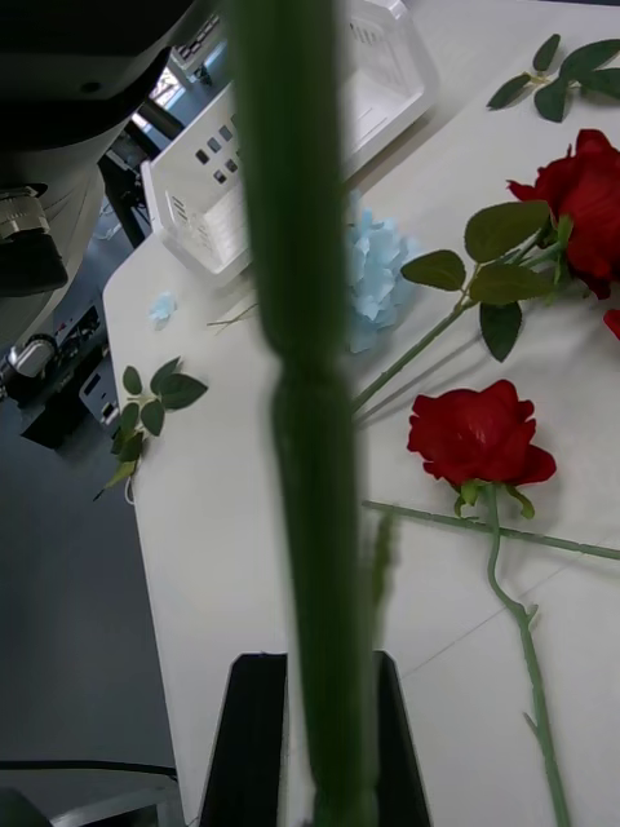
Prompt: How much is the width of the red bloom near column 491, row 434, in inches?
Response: ~3.1 inches.

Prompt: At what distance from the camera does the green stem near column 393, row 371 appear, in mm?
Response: ~423 millimeters.

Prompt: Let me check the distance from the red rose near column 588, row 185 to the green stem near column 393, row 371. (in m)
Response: ~0.185 meters.

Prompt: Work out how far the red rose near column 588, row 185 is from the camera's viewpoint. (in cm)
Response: ~31.0 centimeters.

